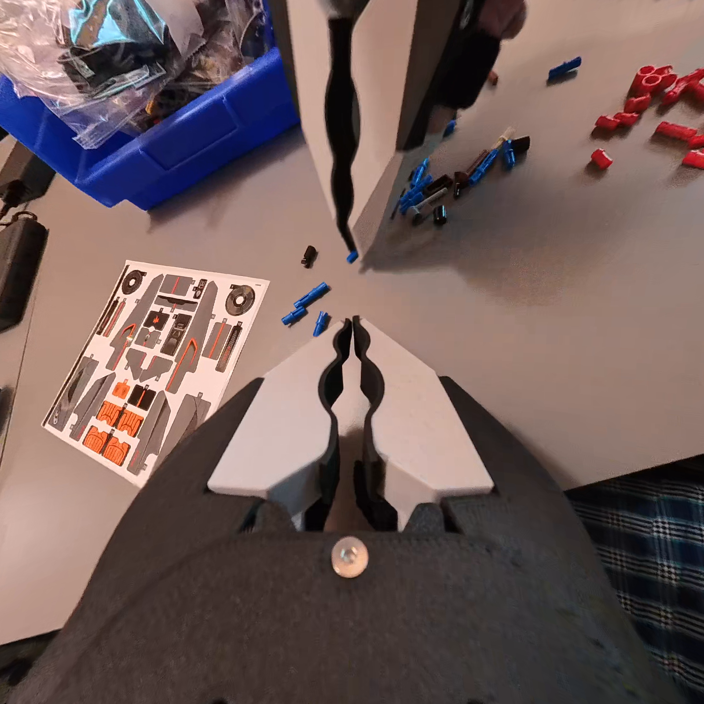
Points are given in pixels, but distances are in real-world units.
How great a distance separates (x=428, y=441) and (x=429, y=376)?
1.05 inches

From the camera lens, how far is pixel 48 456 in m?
0.220

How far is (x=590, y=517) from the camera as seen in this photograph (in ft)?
0.484

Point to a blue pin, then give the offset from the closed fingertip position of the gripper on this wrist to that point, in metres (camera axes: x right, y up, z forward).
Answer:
[352, 257], offset (0.000, 0.041, 0.025)

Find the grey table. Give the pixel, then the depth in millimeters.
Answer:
(533, 362), 134 millimeters

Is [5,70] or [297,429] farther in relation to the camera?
[5,70]

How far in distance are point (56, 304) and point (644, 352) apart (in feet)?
1.444

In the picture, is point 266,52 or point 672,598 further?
point 266,52

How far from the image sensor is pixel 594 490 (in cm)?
13.7

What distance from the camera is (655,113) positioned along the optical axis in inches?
6.01

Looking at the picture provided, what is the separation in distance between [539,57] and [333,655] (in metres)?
0.301

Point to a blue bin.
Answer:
(182, 152)

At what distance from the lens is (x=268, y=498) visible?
62mm

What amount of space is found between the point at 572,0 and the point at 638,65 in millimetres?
80

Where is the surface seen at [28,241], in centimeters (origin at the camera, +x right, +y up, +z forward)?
(-35.7, 12.2, 32.6)

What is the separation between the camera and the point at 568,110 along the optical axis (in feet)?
0.559

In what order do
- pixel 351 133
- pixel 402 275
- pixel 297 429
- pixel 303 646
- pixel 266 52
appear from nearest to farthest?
1. pixel 303 646
2. pixel 297 429
3. pixel 351 133
4. pixel 402 275
5. pixel 266 52

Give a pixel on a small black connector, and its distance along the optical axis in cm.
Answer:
(310, 256), 19.4 cm

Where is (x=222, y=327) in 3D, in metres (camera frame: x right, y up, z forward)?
(-0.089, 0.017, 0.203)

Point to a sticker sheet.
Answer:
(152,362)

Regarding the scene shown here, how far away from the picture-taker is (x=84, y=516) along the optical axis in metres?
0.190

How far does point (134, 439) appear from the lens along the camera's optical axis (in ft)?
0.647
